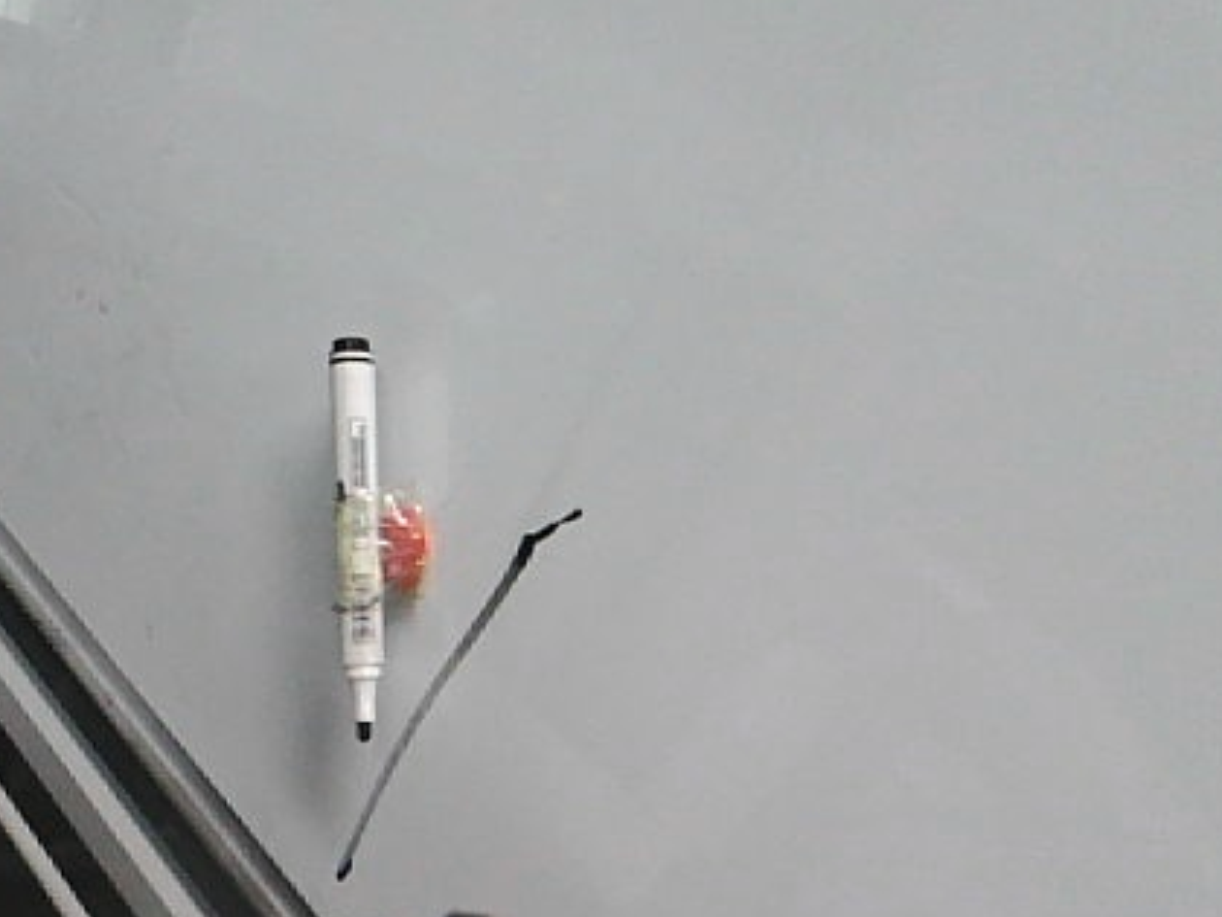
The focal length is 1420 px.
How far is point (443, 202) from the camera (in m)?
0.475
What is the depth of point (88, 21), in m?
0.606
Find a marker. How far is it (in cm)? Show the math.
Pixel: (350, 359)
Opposite edges: (351, 338), (366, 740)
Span in the image = sqrt((366 - 351)**2 + (740 - 338)**2) = 402 px
Physical span ~ 13.4 cm
Distance = focal length * physical span / span in the image = 1420 * 13.4 / 402 = 47.3 cm
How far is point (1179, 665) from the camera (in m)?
0.326
